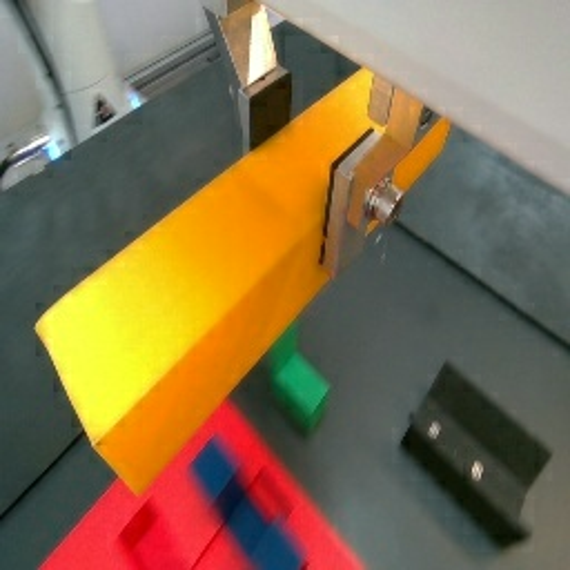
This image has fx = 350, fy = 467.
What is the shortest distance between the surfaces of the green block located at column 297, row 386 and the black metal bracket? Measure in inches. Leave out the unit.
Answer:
3.4
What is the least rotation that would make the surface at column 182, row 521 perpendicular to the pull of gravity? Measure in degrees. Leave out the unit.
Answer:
2
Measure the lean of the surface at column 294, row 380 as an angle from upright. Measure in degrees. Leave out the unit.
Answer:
89
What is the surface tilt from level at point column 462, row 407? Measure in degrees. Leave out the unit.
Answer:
52
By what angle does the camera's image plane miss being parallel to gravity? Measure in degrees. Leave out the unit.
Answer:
50
